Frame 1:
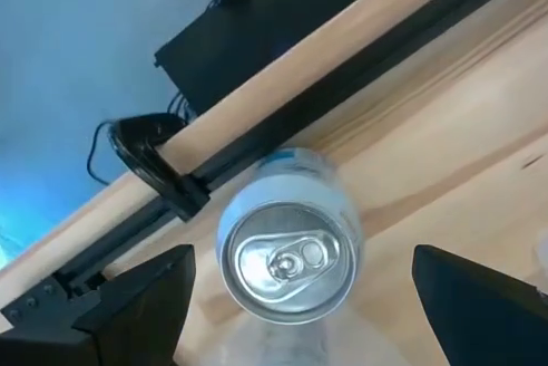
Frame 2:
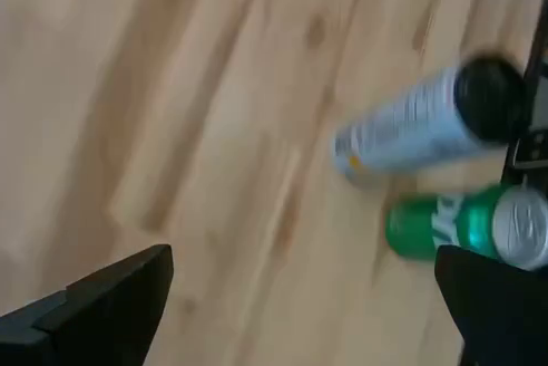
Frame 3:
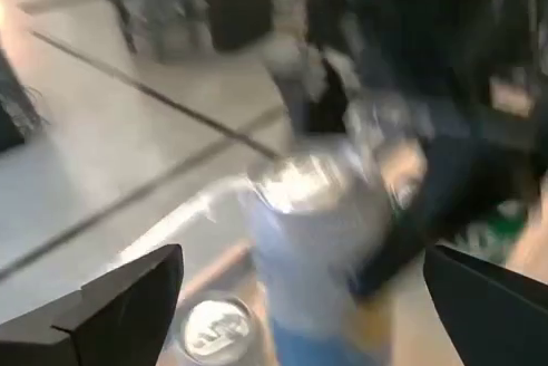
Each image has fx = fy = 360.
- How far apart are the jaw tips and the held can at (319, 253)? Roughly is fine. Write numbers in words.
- Four centimetres
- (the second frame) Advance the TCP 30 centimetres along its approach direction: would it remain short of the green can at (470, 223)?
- No
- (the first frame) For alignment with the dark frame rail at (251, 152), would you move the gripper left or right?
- Left
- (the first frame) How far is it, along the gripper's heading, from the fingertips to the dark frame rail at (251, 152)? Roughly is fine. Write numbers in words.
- Thirteen centimetres
